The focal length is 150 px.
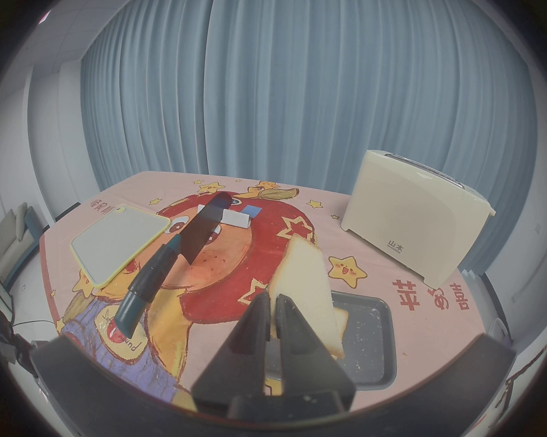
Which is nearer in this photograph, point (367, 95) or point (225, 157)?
point (367, 95)

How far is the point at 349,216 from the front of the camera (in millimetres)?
272

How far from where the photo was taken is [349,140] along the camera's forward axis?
75.6 centimetres

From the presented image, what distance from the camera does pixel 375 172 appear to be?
8.09 inches

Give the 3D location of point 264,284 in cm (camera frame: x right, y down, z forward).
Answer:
(-1.2, 8.7, 18.9)

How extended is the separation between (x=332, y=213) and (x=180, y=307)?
0.339 m

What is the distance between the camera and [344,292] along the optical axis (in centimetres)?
18.0

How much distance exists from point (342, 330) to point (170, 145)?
1.526m

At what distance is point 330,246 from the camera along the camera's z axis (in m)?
0.252

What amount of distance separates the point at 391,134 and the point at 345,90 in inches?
14.36

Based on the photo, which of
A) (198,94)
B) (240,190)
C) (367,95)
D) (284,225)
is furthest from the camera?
(198,94)

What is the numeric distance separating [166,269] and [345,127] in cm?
96.1

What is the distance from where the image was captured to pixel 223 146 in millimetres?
969

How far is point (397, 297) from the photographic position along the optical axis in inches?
6.44

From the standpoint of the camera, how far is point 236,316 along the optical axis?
0.496 ft

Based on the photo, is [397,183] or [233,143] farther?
[233,143]

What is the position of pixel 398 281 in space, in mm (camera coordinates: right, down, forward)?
(195, 100, 186)
